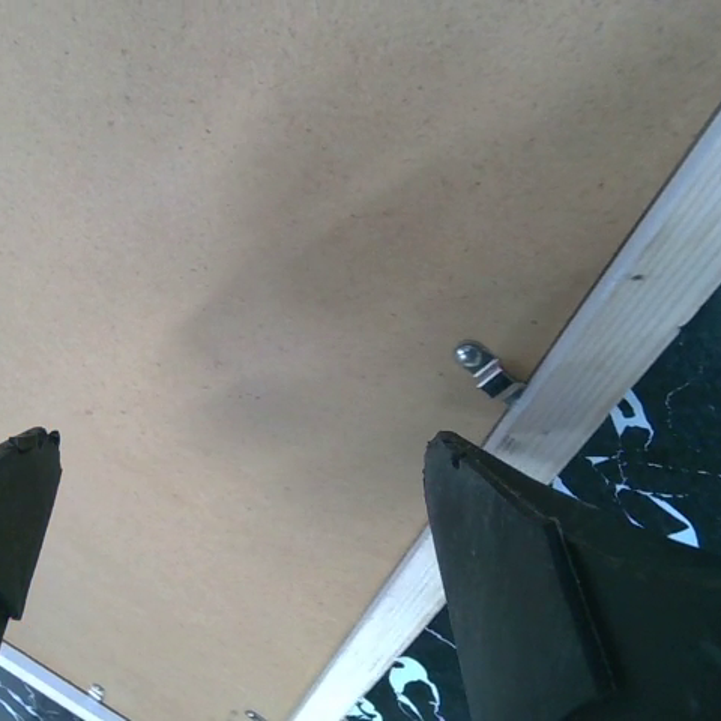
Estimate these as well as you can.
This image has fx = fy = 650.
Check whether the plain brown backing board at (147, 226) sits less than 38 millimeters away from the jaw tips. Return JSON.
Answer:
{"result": false}
